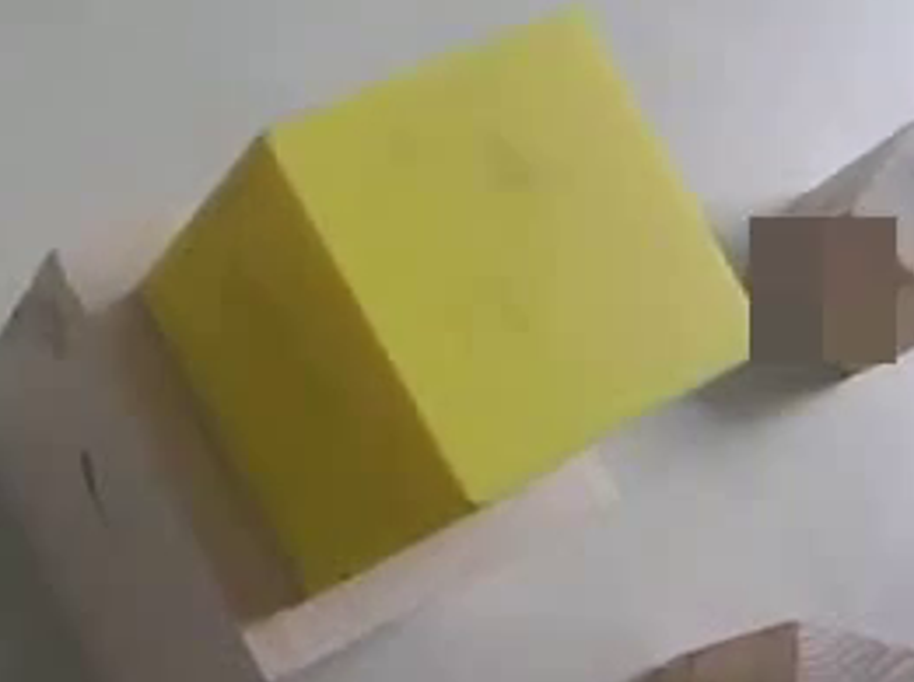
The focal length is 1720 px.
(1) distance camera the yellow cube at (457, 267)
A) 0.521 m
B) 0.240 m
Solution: B)
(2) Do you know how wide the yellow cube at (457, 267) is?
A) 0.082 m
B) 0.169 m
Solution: A)
